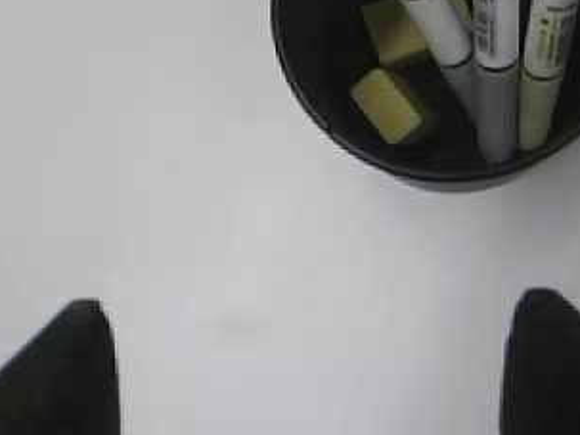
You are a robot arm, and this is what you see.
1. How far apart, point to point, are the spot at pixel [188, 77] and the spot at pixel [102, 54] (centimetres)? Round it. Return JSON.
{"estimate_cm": 3}
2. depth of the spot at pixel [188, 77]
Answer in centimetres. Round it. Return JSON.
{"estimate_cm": 31}
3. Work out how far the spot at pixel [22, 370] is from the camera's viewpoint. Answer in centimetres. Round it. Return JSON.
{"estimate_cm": 10}
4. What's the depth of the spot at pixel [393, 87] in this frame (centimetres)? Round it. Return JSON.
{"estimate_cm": 28}
